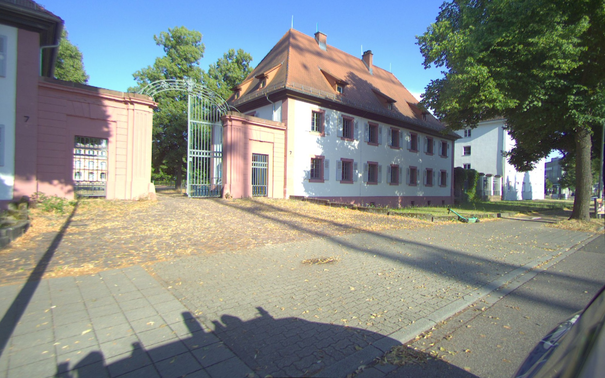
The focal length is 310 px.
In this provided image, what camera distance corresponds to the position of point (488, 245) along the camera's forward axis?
26.1 ft

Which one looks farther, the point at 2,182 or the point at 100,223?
the point at 2,182

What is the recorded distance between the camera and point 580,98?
1320 centimetres

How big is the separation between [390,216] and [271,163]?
26.3 feet

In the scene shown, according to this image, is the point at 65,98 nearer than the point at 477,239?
No

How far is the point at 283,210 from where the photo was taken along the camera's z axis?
516 inches

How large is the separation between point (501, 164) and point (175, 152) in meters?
44.5

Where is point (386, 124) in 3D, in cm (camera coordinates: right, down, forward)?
(723, -479, 2557)

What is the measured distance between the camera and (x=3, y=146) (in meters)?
10.7

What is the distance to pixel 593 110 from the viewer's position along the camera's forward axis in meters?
13.8

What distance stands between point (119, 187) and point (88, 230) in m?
6.39

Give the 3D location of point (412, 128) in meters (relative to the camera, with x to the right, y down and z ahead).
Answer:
(10.29, -4.89, 28.18)

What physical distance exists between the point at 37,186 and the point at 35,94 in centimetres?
321

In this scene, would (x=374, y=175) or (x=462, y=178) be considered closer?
(x=374, y=175)

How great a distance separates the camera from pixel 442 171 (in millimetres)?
31859

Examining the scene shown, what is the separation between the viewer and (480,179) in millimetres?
39422

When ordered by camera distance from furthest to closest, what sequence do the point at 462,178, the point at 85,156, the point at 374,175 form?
the point at 462,178 > the point at 374,175 > the point at 85,156

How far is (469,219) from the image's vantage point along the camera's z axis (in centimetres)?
1343

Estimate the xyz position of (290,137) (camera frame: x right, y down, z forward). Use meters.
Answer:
(-0.51, -2.78, 18.93)

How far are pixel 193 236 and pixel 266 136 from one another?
37.8ft

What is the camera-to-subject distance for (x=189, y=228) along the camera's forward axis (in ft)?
27.3

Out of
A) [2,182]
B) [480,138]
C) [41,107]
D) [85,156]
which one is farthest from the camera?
[480,138]

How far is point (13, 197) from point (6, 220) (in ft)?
17.5
